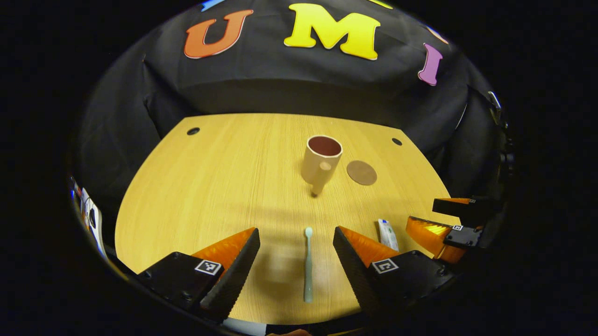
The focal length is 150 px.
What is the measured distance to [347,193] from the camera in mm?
296

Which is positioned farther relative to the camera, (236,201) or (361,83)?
(361,83)

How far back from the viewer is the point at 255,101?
0.485 meters

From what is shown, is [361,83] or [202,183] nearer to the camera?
[202,183]

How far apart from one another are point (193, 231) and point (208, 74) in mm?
570

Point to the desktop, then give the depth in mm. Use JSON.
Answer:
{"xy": [210, 186], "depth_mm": 275}

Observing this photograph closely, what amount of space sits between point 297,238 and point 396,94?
668 mm

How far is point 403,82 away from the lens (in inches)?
15.07

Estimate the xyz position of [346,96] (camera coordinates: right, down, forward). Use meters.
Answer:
(0.186, -0.325, 0.487)

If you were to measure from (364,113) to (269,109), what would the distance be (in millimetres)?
384

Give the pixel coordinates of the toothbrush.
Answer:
(308, 266)

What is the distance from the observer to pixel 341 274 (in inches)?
7.11

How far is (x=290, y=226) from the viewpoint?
0.778 feet

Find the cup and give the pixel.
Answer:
[321,161]

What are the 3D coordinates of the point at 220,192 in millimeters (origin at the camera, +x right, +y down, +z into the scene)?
(-156, 49, 269)

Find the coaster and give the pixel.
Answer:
(361, 173)

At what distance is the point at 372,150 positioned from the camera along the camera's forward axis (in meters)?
0.423

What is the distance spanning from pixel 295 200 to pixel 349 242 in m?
0.175

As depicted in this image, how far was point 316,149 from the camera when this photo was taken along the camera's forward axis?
1.011ft

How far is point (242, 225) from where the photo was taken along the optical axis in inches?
8.92

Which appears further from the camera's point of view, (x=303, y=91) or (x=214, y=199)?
(x=303, y=91)
